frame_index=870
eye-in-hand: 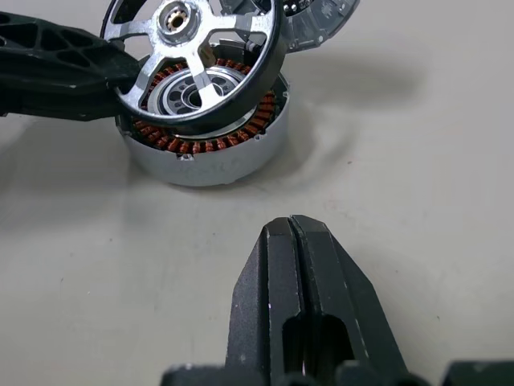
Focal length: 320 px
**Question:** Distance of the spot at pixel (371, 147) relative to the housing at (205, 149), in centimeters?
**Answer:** 8.2 centimetres

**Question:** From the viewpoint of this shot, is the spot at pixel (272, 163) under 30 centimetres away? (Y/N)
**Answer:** Y

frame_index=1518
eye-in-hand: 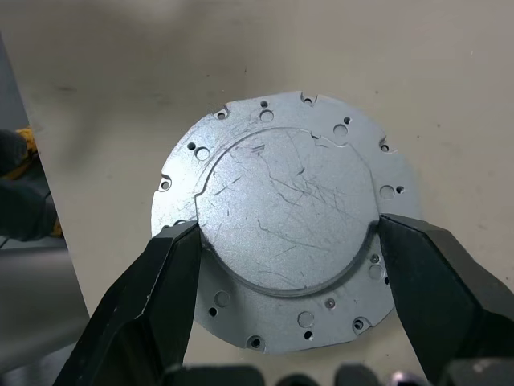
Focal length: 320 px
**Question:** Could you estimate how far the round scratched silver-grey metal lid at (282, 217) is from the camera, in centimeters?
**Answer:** 10.0 centimetres

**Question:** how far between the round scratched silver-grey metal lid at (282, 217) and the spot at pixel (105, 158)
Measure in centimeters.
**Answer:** 11.0 centimetres

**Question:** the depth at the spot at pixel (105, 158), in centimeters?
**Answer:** 16.3 centimetres

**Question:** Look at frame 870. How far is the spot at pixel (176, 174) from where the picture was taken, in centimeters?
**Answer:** 14.4 centimetres

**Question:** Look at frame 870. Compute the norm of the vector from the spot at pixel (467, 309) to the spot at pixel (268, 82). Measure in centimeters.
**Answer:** 11.2 centimetres

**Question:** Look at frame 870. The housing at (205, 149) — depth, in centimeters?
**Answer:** 13.7 centimetres

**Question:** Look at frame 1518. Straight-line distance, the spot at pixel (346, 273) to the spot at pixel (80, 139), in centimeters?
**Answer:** 14.7 centimetres

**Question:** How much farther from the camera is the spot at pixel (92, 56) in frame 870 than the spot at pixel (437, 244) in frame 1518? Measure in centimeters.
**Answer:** 5.3 centimetres

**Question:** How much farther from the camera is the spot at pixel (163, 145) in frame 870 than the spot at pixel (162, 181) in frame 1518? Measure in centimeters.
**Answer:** 3.0 centimetres

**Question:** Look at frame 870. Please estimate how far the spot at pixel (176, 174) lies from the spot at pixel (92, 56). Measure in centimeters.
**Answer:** 5.9 centimetres

